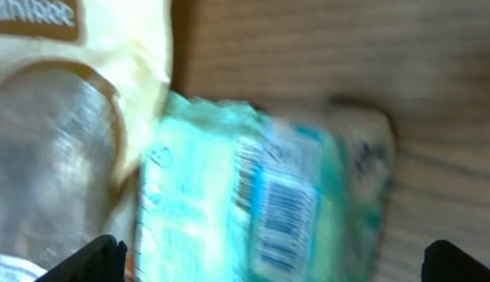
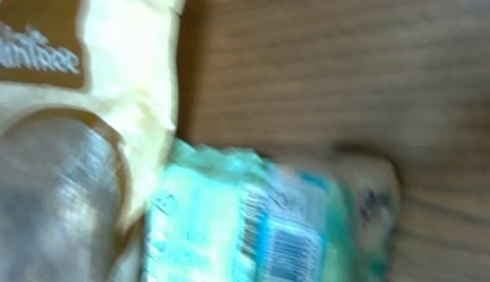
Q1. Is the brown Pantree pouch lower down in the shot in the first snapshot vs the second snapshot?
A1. No.

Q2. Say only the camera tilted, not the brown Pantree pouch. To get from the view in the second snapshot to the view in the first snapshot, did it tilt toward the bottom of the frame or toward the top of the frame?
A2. Toward the bottom of the frame.

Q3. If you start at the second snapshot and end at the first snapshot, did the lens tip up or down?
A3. Down.

